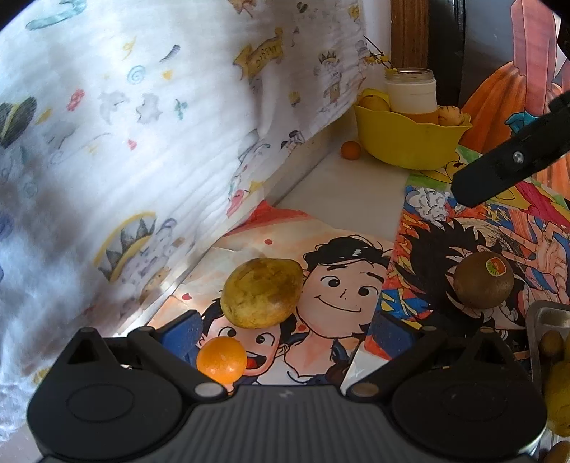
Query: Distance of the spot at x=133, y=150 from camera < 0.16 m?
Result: Yep
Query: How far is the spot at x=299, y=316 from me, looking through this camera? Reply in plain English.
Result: From the viewpoint of this photo, the spot at x=299, y=316 is 0.210 m away.
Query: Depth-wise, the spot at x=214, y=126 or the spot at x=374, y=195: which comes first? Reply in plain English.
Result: Out of the spot at x=214, y=126 and the spot at x=374, y=195, closest to the camera is the spot at x=214, y=126.
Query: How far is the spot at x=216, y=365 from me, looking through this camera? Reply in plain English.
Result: The distance between the camera and the spot at x=216, y=365 comes out to 0.152 m.
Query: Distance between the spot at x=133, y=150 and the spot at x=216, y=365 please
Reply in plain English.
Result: The Euclidean distance from the spot at x=133, y=150 to the spot at x=216, y=365 measures 0.134 m.
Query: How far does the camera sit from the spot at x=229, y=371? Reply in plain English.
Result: The spot at x=229, y=371 appears at a camera distance of 0.153 m.
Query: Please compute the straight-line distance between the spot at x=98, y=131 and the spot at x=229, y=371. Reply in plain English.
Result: Going straight from the spot at x=98, y=131 to the spot at x=229, y=371 covers 0.153 m.
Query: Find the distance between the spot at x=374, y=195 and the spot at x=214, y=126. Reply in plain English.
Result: Measured point to point, the spot at x=374, y=195 and the spot at x=214, y=126 are 0.268 m apart.
